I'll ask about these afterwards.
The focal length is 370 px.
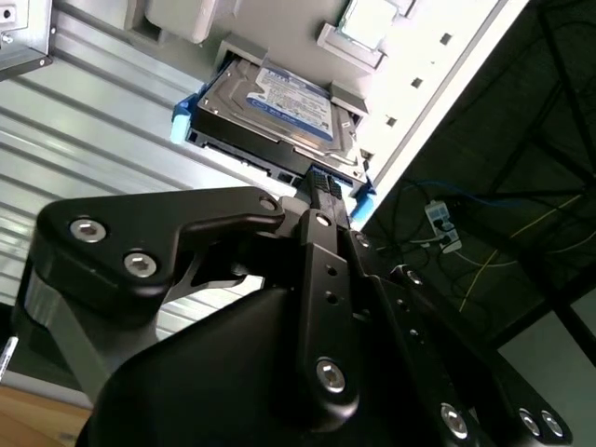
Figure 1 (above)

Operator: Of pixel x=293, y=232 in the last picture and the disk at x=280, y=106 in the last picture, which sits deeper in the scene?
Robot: the disk at x=280, y=106 in the last picture
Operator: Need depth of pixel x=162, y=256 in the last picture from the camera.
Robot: 76 millimeters
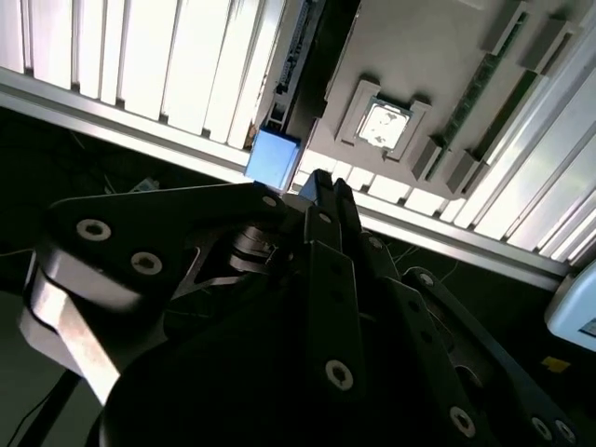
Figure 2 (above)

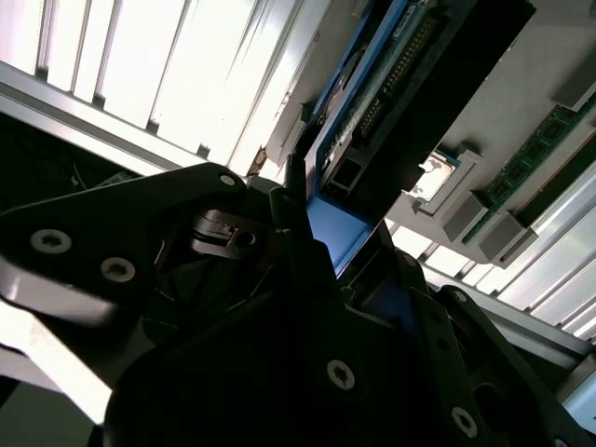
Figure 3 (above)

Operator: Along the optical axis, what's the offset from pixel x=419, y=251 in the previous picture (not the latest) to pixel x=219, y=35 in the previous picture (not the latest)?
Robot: -1125 millimeters
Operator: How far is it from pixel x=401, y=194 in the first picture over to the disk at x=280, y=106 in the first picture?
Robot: 1156 millimeters
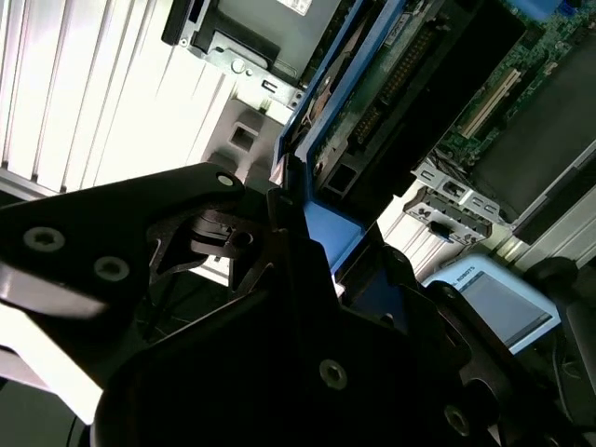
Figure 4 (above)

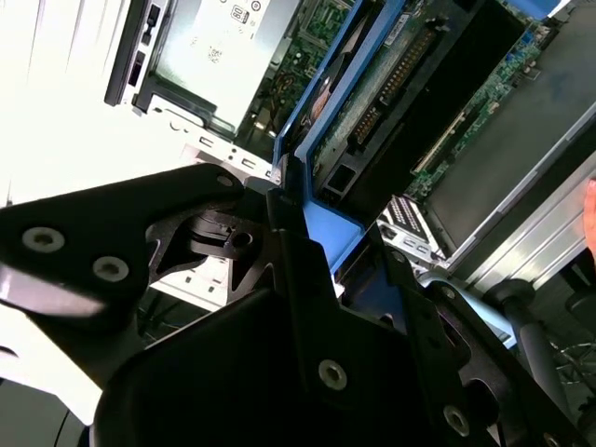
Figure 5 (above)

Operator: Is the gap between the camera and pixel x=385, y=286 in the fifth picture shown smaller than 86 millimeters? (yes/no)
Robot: no
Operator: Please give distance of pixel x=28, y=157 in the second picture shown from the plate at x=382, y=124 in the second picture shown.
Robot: 1405 millimeters
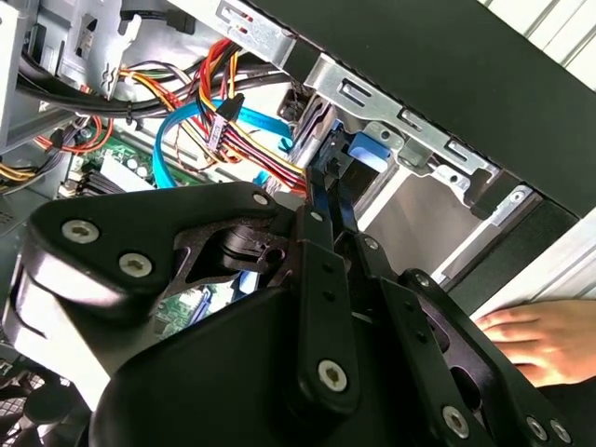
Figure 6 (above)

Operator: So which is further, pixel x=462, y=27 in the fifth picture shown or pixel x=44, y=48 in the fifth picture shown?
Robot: pixel x=44, y=48 in the fifth picture shown
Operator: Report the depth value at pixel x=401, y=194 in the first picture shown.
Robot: 1322 millimeters
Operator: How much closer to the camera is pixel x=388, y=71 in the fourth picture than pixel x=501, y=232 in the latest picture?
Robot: 33 millimeters
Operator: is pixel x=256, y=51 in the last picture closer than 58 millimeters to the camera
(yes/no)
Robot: no
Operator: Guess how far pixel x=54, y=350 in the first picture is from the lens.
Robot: 80 millimeters
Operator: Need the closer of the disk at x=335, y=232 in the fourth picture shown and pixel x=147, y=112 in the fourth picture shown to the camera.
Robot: the disk at x=335, y=232 in the fourth picture shown
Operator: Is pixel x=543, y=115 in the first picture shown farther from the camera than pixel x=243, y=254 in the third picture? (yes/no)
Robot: yes
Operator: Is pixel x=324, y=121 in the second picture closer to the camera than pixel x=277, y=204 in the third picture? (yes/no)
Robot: no
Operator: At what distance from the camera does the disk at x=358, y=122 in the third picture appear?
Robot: 106 millimeters
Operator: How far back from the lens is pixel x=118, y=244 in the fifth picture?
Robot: 73 millimeters
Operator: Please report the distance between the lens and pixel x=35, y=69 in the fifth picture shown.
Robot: 433 millimeters
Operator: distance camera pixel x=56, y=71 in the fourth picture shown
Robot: 434 millimeters
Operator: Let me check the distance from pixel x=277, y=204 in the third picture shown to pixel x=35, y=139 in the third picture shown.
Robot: 1342 millimeters
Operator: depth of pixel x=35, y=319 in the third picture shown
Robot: 63 millimeters
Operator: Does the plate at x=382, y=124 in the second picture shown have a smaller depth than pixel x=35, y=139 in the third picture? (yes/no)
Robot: yes
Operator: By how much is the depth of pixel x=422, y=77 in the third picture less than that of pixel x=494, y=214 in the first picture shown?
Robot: 1221 millimeters
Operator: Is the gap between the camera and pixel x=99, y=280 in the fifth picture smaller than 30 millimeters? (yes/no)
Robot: no
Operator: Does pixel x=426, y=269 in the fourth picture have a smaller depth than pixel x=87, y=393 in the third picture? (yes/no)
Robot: no
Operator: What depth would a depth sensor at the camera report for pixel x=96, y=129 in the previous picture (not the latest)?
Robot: 468 millimeters
